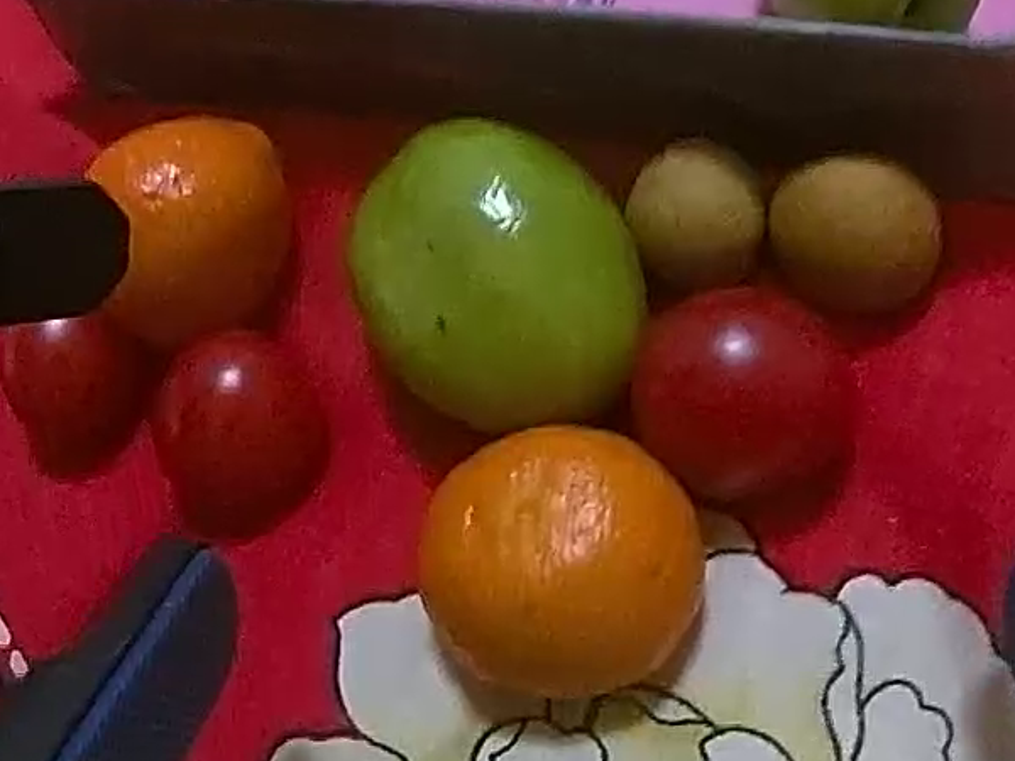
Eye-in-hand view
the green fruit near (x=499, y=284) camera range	14.3 centimeters
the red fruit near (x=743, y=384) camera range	13.9 centimeters
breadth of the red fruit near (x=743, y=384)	3.1 centimeters
